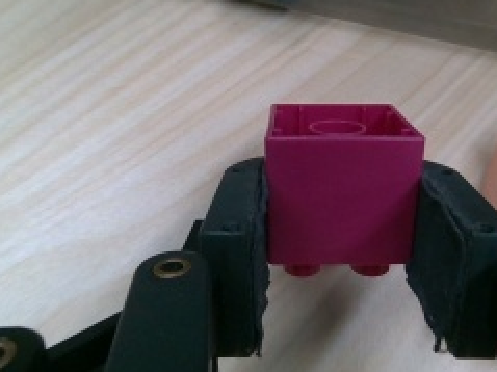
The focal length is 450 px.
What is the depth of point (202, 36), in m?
0.158
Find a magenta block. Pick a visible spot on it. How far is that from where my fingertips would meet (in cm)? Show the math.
Where the fingertips would meet: at (337, 204), depth ≈ 11.4 cm
Magenta block: at (344, 148), depth ≈ 8.7 cm
Ahead = object depth − fingertip depth = 8.7 − 11.4 = -2.7 cm
Right of the fingertips ≈ -0.1 cm
Down from the fingertips ≈ -1.3 cm
Distance = √(ahead² + right² + down²) = √((-2.7)² + (-0.1)² + (-1.3)²) = 3.0 cm
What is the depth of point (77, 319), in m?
0.116
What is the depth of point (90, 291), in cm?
11.9
